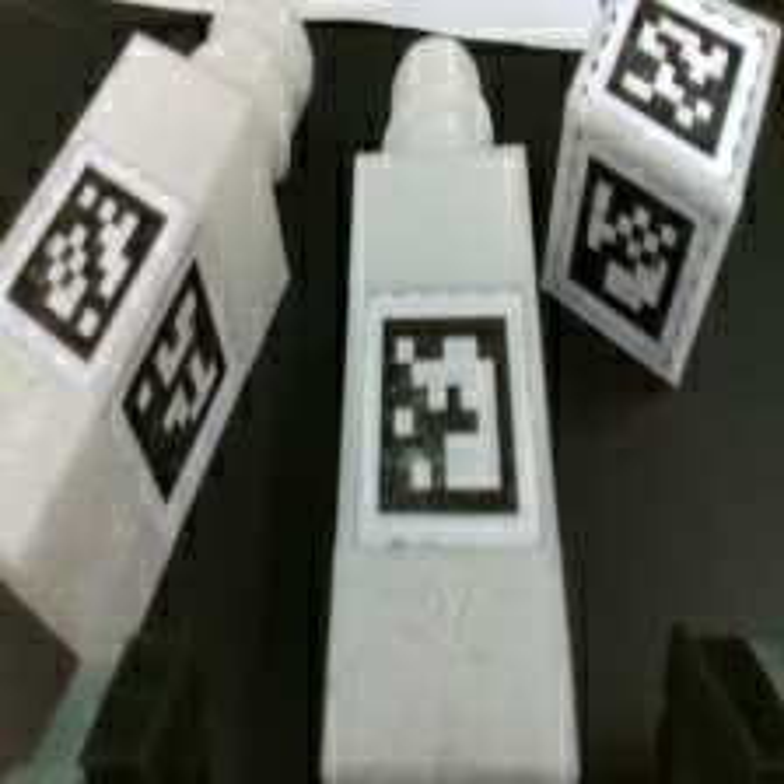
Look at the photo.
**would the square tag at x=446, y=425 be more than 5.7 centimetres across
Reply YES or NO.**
NO.

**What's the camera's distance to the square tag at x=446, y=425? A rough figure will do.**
8 centimetres.

